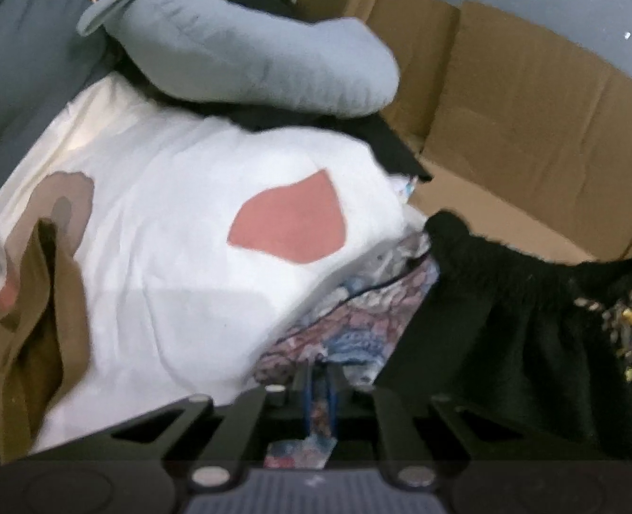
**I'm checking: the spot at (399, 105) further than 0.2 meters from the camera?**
Yep.

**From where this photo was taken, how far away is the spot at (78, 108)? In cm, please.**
23.2 centimeters.

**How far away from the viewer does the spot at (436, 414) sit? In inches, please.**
3.0 inches.

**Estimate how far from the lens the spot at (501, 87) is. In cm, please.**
32.3 centimeters.

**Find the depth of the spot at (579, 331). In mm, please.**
185 millimeters.

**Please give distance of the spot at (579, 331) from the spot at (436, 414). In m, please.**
0.185 meters.

